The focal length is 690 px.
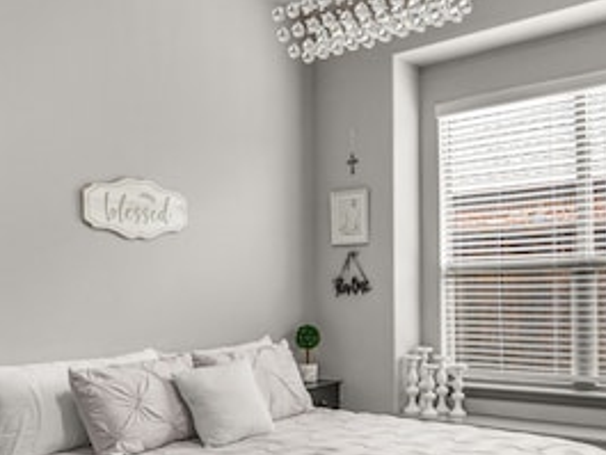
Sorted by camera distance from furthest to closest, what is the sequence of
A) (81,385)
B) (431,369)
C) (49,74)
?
(431,369)
(49,74)
(81,385)

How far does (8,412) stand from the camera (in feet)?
9.47

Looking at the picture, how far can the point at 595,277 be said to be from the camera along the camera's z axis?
395 centimetres

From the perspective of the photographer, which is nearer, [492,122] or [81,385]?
[81,385]

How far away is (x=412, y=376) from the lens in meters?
4.33

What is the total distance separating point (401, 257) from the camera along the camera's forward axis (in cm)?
453

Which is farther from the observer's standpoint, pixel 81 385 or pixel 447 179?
pixel 447 179

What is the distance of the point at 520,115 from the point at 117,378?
2898 mm

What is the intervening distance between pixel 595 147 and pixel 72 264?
3.00 meters

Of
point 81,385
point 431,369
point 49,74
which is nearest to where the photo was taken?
point 81,385

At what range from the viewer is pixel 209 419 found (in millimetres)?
3066

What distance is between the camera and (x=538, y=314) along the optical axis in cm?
416

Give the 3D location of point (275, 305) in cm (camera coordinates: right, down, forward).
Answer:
(-17, 54, 462)

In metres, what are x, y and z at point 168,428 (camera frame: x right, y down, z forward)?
(-0.60, 0.91, 3.07)

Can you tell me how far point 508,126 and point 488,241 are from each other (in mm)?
744

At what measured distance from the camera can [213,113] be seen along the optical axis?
4.33 m

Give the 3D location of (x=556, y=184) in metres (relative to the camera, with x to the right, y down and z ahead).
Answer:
(1.57, -0.26, 4.15)

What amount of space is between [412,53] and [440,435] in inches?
102

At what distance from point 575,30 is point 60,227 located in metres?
3.10

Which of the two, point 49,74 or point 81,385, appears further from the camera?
point 49,74

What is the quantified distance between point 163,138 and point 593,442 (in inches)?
115

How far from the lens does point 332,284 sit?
189 inches

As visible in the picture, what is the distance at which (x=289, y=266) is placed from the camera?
476 centimetres
